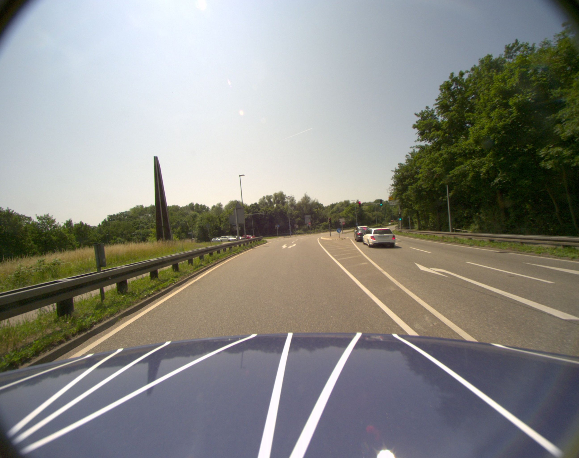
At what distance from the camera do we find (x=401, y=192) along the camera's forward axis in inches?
1070

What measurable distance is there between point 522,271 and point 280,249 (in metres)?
13.5

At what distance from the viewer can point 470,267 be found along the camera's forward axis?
24.7ft

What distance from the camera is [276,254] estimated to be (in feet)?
45.0

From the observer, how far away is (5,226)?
1747 inches

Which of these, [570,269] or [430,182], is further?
[430,182]

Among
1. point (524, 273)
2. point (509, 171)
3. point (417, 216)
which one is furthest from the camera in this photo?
point (417, 216)

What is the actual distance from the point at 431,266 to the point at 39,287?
1476 centimetres

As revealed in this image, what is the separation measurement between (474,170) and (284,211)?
65698 mm

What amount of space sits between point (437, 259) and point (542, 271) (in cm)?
310

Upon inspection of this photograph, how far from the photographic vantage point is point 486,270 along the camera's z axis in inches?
277

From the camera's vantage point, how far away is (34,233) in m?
52.2

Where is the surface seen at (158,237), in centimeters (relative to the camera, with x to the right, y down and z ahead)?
(-1715, 85, 2634)

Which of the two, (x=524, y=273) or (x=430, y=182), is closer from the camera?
(x=524, y=273)

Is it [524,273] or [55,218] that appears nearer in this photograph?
[524,273]

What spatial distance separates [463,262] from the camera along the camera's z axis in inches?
335

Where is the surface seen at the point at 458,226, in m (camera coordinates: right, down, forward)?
(18.26, -0.48, 22.11)

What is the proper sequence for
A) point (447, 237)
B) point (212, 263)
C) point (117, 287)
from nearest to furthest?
point (117, 287) → point (212, 263) → point (447, 237)

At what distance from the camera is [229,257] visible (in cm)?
1255

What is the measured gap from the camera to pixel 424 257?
1036cm

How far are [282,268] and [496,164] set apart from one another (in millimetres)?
13340

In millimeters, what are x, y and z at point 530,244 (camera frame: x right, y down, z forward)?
(11219, 630, 9521)

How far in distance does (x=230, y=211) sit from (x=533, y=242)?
7070cm
